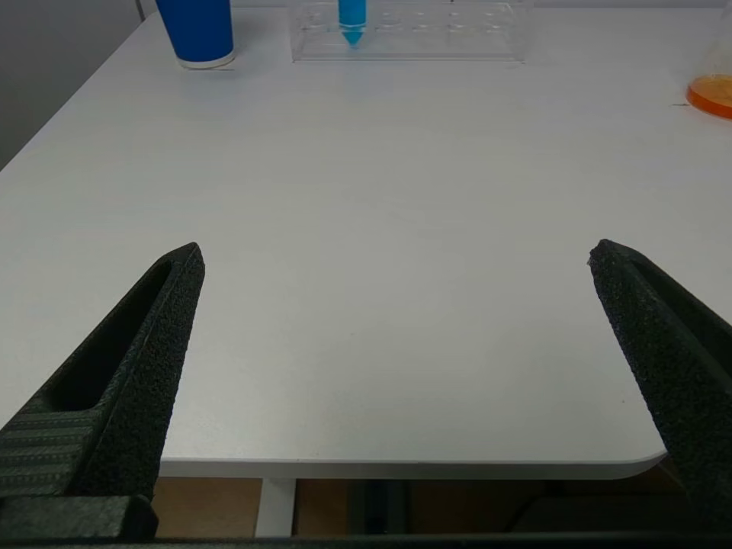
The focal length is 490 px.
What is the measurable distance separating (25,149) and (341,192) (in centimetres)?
29.7

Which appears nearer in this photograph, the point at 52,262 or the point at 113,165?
the point at 52,262

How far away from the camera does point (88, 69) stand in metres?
0.736

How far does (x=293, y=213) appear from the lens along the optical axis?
380mm

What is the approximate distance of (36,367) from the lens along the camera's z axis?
282 mm

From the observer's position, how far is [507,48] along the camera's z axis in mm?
557

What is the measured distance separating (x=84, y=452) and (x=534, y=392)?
24.4cm

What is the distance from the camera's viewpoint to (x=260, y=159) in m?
0.429

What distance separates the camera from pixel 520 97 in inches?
19.49

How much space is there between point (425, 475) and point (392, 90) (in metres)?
0.391

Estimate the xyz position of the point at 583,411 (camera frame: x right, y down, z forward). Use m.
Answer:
(0.116, 0.073, 0.261)

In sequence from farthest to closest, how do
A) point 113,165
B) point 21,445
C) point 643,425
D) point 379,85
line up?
point 379,85
point 113,165
point 643,425
point 21,445

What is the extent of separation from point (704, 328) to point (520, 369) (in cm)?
19.8

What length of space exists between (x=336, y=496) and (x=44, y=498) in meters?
0.205

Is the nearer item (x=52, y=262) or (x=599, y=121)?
(x=52, y=262)

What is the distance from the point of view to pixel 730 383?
0.077m

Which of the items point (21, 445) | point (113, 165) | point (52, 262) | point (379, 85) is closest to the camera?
point (21, 445)

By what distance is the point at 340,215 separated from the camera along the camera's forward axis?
378 mm

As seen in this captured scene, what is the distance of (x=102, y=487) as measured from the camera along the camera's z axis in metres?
0.071

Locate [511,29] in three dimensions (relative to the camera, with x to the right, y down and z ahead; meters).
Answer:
(0.170, -0.287, 0.571)

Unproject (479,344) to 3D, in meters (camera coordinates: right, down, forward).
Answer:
(0.068, 0.041, 0.292)

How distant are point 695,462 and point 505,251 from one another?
27.5 centimetres

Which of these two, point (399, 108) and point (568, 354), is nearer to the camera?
point (568, 354)
